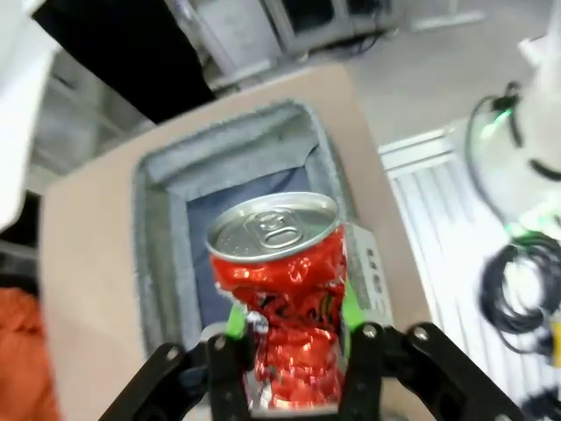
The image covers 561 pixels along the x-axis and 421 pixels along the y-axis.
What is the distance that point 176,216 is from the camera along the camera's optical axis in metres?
0.393

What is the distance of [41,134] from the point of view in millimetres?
1091

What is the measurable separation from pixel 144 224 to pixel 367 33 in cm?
157.5

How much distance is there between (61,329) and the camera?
41.3cm

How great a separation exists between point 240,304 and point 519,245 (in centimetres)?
44.7

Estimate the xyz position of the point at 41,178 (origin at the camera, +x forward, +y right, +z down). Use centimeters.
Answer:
(134.6, -126.8, -19.5)

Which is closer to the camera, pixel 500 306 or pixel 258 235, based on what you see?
pixel 258 235

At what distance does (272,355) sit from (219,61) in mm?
1635

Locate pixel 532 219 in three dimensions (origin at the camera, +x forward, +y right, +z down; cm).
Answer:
(37.2, 37.9, 0.7)

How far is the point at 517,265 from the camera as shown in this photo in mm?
372

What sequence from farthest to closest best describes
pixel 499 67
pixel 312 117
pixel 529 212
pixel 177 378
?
pixel 499 67 → pixel 529 212 → pixel 312 117 → pixel 177 378

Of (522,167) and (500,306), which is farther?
(500,306)

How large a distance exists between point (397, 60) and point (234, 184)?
4.446ft

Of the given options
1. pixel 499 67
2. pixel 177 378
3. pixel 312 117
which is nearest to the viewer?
pixel 177 378

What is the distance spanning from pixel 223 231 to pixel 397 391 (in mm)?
269

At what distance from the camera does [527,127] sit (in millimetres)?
269

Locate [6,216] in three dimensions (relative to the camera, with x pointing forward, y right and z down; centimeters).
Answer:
(54.8, -64.4, 0.2)

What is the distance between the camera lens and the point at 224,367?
0.088 m

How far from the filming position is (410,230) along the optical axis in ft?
1.515

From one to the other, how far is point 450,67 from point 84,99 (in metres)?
1.810

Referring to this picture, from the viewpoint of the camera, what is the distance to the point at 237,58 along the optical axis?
1.492m

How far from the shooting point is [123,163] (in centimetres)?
46.5

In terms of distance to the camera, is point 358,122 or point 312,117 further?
point 358,122
